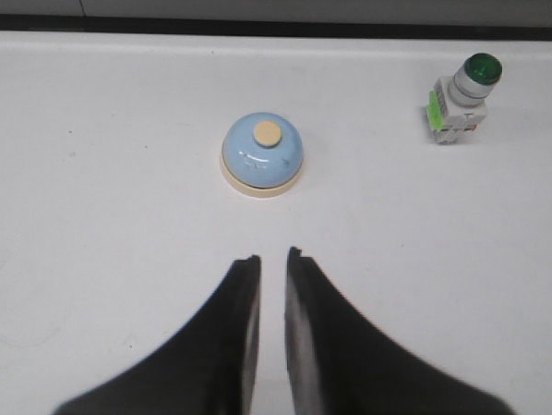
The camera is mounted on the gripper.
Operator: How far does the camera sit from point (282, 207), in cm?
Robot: 33.8 centimetres.
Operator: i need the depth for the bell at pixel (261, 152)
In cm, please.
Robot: 31.4 centimetres.
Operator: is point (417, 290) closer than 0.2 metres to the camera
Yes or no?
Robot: No.
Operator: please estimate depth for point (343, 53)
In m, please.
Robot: 0.400 metres.
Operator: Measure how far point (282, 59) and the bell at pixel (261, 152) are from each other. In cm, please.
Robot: 12.0 centimetres.
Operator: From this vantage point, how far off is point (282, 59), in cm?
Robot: 39.0 centimetres.
